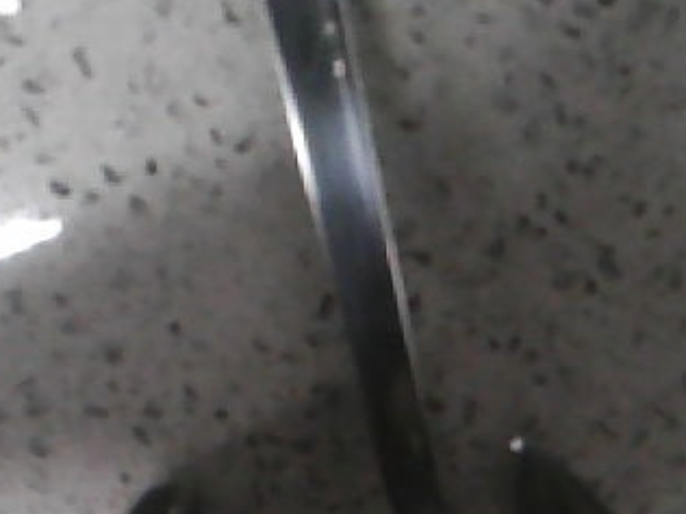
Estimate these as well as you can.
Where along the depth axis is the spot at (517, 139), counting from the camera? ~11.5cm
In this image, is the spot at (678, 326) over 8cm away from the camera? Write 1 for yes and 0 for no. 1
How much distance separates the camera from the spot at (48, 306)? ~11.6cm
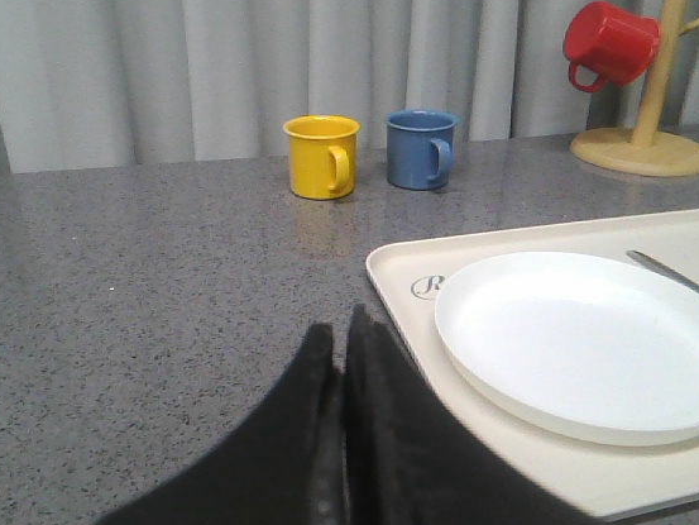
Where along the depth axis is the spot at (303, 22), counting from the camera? ~70.1cm
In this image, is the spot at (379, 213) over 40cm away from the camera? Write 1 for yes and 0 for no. 1
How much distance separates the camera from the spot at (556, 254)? ~47.1cm
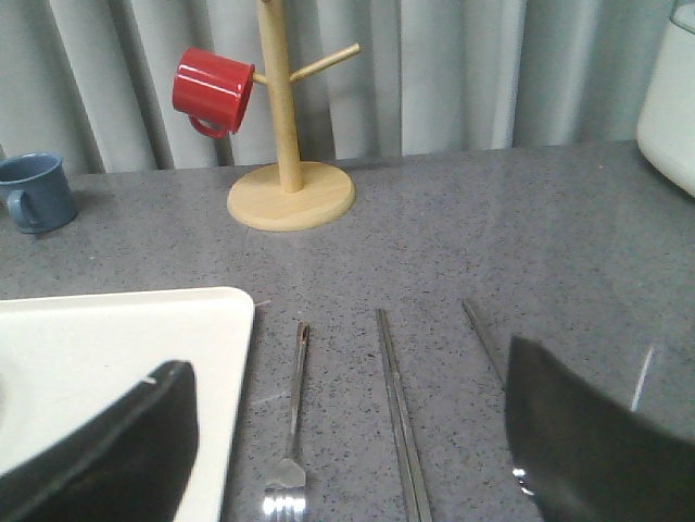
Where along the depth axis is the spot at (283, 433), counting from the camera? ~36.5cm
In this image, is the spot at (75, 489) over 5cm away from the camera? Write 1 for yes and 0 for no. 1
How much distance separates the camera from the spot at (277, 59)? ~53.9cm
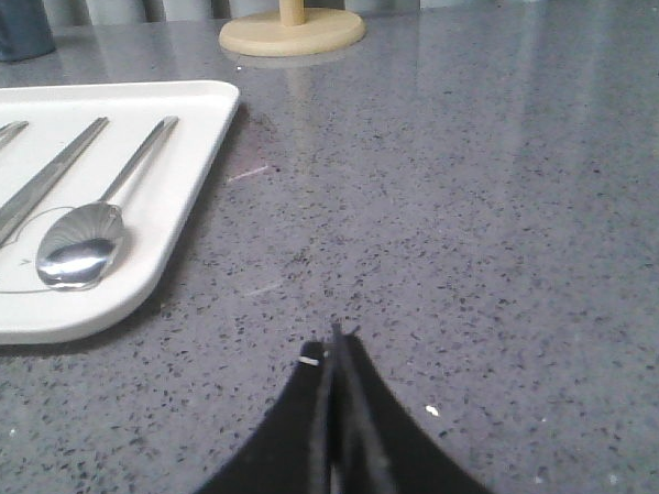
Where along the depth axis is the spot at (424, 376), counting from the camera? ~18.2cm
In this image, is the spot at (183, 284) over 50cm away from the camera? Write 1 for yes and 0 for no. 0
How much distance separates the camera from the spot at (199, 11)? ~65.7cm
